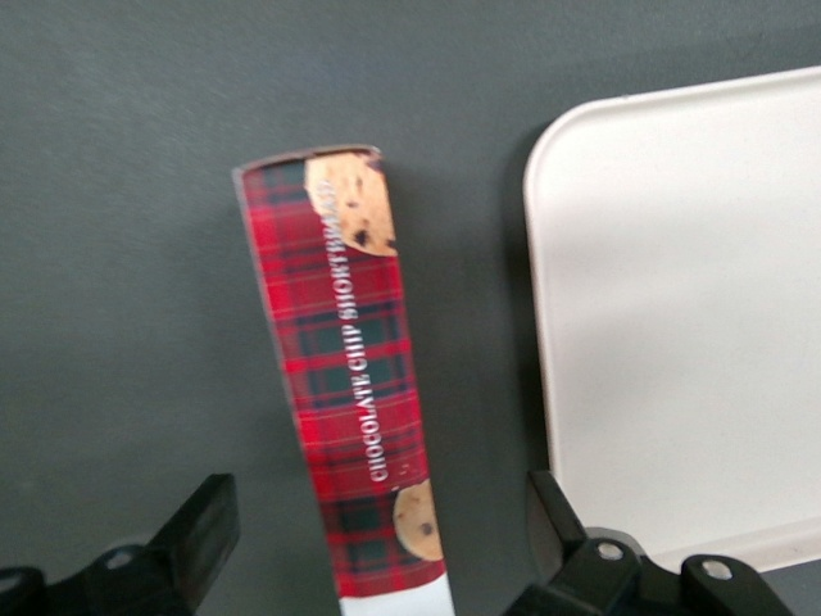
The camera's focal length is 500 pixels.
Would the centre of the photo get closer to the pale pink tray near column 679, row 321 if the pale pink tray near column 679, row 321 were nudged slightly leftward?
yes

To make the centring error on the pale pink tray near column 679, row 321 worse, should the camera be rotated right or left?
left

